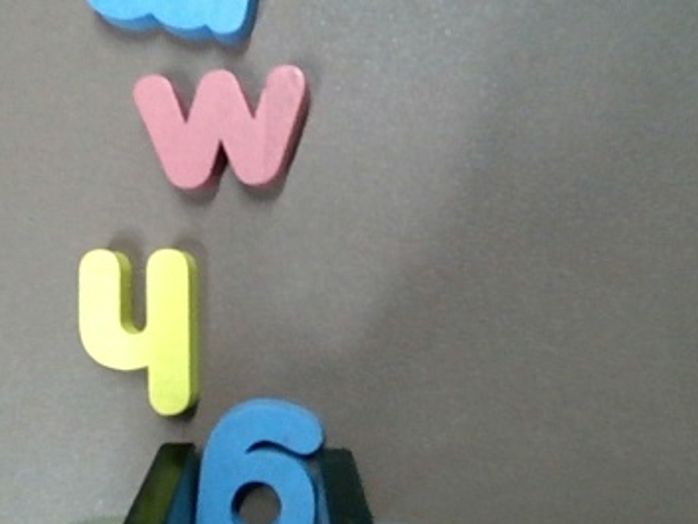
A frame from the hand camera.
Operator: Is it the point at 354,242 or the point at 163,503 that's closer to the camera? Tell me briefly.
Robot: The point at 163,503, by the look of it.
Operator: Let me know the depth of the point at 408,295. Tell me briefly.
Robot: 15.9 centimetres from the camera.
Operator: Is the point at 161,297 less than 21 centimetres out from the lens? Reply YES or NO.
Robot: YES
